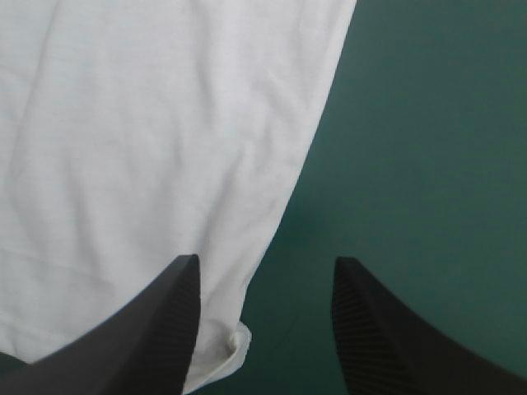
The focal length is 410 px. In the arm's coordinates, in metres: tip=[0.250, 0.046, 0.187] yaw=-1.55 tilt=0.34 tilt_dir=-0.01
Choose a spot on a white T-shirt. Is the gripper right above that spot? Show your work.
White T-shirt: pixel (160, 118)
Spot straight below the gripper: (261, 232)
Error right in the image ≈ -0.057 m
Error up in the image ≈ 0.062 m
Image right, in the arm's axes = (cos(yaw), sin(yaw)) = (cos(-1.55), sin(-1.55)) = (0.021, -1.000)
Image up, in the arm's axes = (-sin(yaw), cos(yaw)) = (1.000, 0.021)
Move = error right × image right + error up × image up = -0.057 × (0.021, -1.000) + 0.062 × (1.000, 0.021) = (0.061, 0.058) m
Target = tip + move = (0.250, 0.046) + (0.061, 0.058) = (0.311, 0.104) m
Length of the move = √(0.061² + 0.058²) = 0.084 m
Lined up (within 0.02 m)? 0.084 ≥ 0.02, so no
